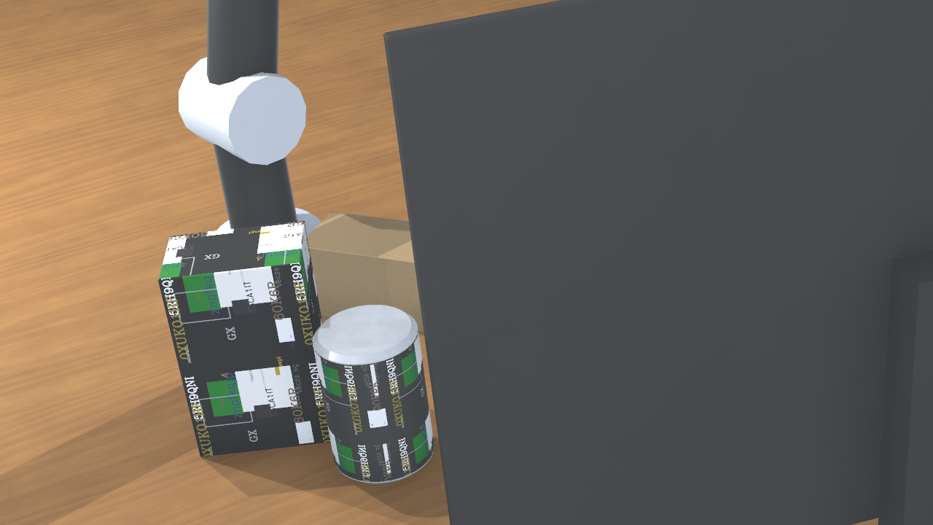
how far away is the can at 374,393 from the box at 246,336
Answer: It comes to 11.0 cm.
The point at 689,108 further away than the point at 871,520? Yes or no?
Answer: No
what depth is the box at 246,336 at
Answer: Maybe 102.5 cm.
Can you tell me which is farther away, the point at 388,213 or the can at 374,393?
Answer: Probably the point at 388,213.
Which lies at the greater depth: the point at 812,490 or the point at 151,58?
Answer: The point at 151,58 lies farther out.
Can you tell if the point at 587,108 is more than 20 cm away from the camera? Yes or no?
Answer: Yes
